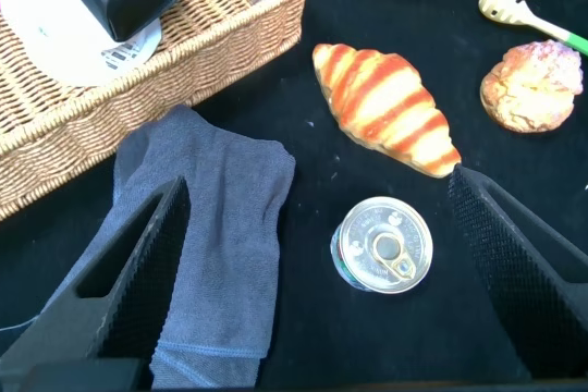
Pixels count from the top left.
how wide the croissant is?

7.2 cm

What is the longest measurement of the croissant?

12.3 cm

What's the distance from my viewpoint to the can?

24.2 cm

